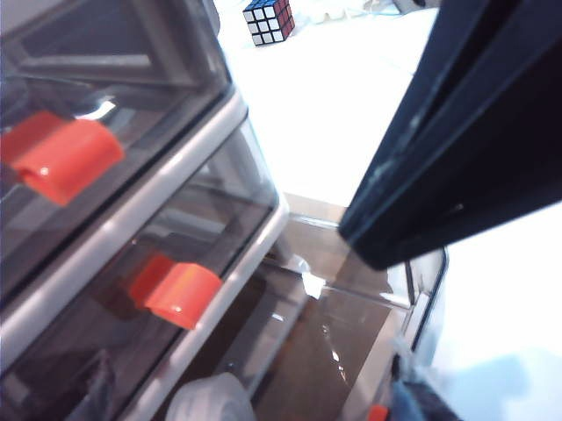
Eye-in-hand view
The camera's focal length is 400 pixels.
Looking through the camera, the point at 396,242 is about 8.2 centimetres away.
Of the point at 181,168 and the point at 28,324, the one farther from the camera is the point at 181,168.
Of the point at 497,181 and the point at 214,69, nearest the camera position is the point at 497,181.
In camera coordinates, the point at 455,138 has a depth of 6.8 centimetres.
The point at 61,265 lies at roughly 8.8 centimetres from the camera.
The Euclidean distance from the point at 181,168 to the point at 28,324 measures 5.2 centimetres.
